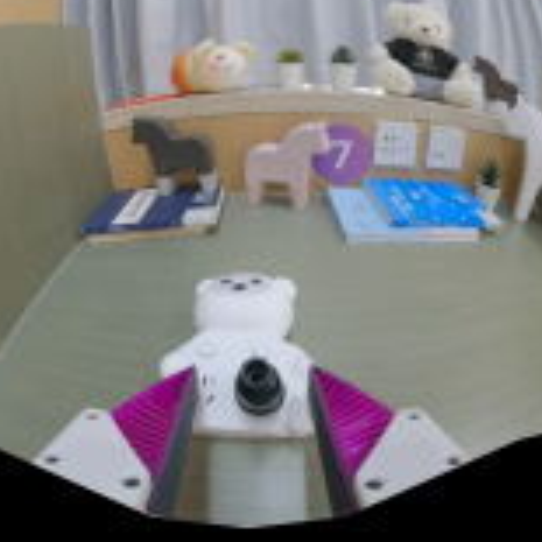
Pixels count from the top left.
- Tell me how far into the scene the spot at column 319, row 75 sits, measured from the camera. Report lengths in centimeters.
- 77.1 cm
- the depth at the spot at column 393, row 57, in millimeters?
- 483 mm
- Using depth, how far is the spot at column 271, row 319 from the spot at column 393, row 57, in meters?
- 0.595 m
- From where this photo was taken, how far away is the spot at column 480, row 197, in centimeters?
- 50.1 cm
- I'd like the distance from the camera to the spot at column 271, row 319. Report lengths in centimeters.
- 24.4 cm
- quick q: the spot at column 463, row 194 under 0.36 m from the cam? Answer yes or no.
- no
